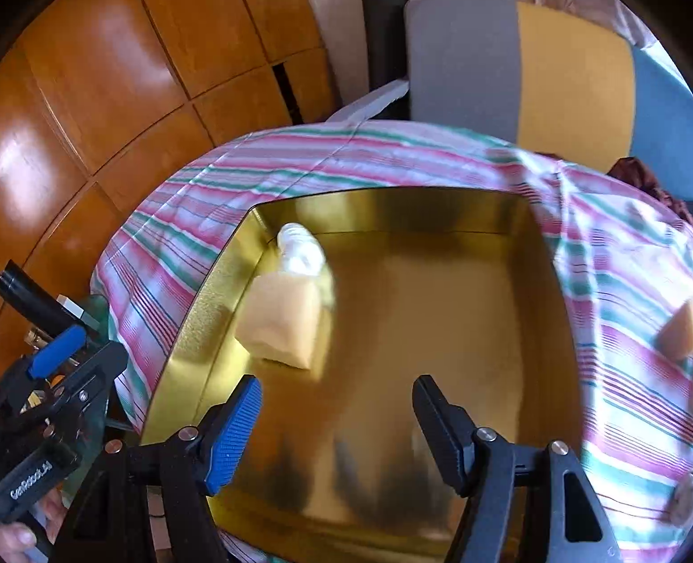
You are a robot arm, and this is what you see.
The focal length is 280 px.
I'm checking: the spot at pixel (341, 208) further than 200 mm from the camera? Write 1 for yes and 0 for no.
Answer: 1
The spot at pixel (209, 447) and the spot at pixel (175, 201): which of them is farther from the lens?
Answer: the spot at pixel (175, 201)
What's the camera's distance to the spot at pixel (255, 153)?
Answer: ~519 mm
Which one is closer to the lens, the spot at pixel (311, 279) or the spot at pixel (273, 470), in this image?
Answer: the spot at pixel (273, 470)
